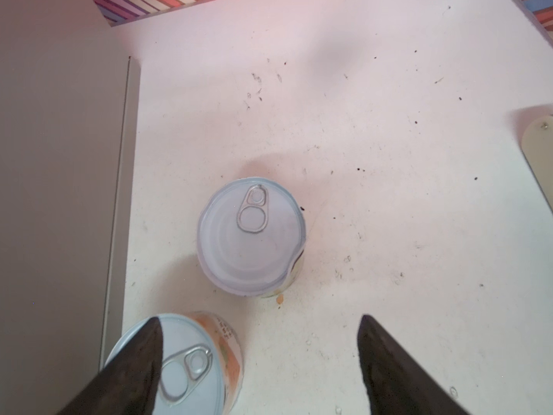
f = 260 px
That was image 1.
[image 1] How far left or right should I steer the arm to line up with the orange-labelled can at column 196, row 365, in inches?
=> Left by 1.3 in
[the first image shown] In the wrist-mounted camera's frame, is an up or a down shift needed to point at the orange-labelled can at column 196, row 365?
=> Down
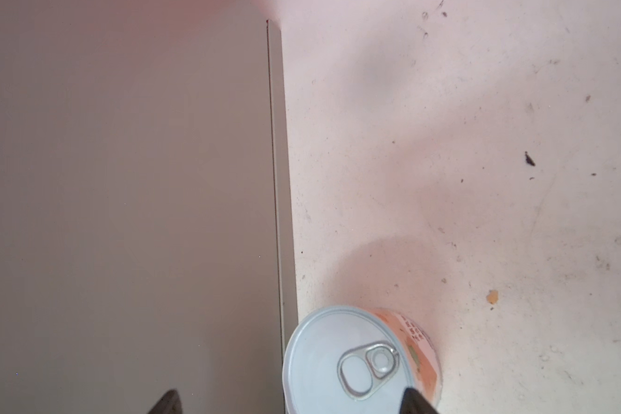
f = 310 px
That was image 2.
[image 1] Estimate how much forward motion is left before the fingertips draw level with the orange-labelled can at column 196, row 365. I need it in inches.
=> Approx. 1.1 in
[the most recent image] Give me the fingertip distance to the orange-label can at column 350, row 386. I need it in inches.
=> Approx. 3.2 in
